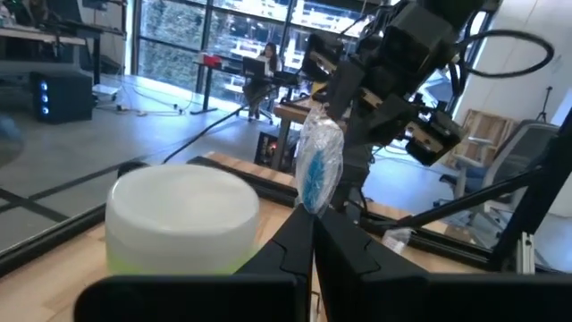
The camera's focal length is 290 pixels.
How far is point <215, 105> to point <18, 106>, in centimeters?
238.4 cm
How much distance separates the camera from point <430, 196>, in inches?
120.5 in
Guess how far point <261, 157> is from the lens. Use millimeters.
2626 mm
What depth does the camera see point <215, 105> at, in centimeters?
468.7 cm
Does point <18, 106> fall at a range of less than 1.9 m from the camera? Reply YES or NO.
NO
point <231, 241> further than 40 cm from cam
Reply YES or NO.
NO
